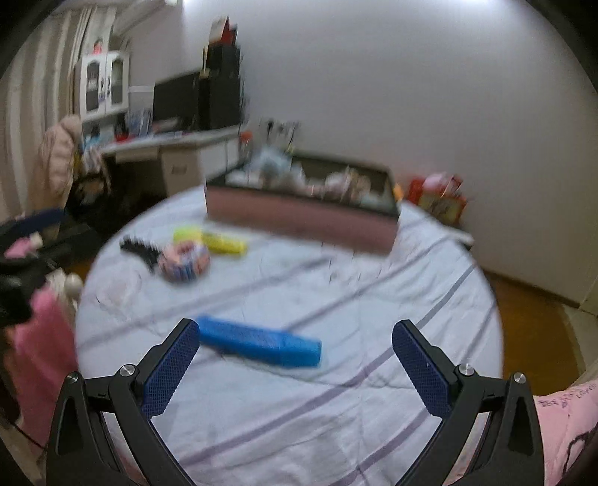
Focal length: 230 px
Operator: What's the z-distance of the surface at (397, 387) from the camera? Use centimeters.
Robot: 14
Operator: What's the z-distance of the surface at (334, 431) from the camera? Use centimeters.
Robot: 12
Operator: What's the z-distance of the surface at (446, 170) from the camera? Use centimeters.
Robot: 113
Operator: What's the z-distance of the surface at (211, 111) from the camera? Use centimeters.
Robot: 106
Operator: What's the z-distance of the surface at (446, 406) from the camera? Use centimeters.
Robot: 5
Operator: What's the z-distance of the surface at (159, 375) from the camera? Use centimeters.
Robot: 7
